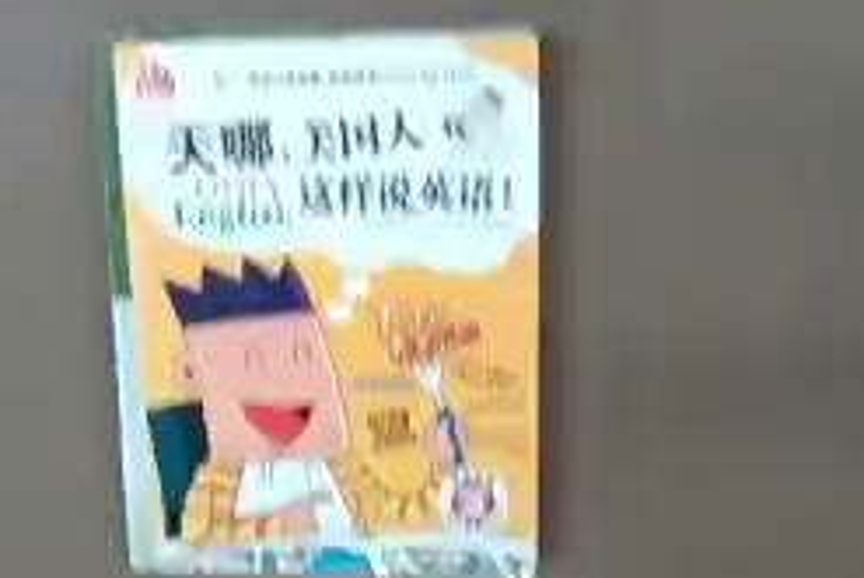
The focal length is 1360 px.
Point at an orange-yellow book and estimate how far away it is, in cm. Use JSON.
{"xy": [334, 313], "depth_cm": 58.8}
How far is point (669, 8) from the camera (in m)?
0.565
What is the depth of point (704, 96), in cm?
57.3
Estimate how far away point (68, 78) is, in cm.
60.2
